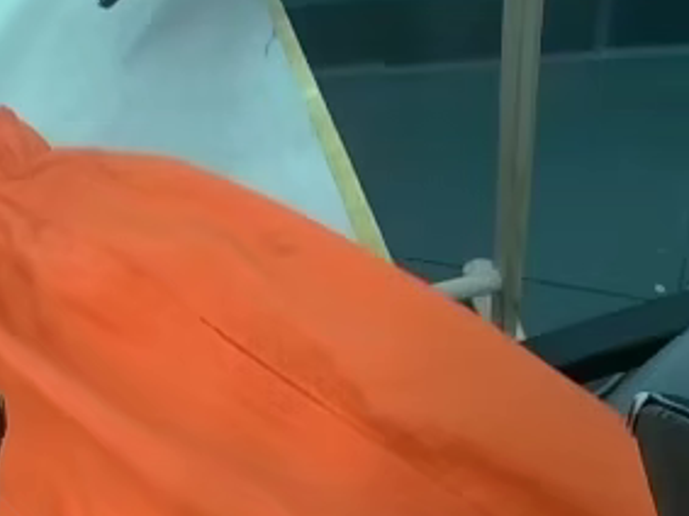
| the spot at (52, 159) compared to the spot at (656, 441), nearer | the spot at (656, 441) |
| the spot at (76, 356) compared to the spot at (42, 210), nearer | the spot at (76, 356) |
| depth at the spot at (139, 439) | 236 millimetres |
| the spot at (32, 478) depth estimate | 230 millimetres |
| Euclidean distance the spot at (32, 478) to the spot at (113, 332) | 47 millimetres |
